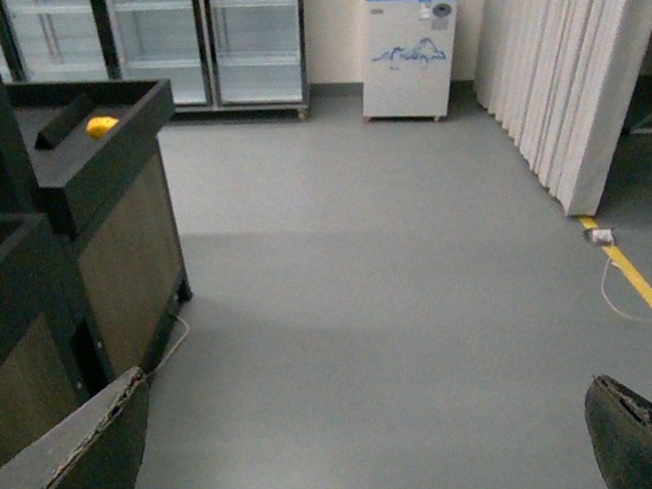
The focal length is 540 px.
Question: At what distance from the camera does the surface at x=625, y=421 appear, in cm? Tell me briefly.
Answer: Depth: 8.6cm.

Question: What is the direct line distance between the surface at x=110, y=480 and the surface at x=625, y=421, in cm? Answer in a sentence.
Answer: That's roughly 8.4cm.

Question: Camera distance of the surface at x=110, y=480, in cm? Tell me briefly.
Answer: Somewhere near 8.2cm.

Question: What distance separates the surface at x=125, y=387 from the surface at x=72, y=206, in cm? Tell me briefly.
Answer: roughly 88.2cm

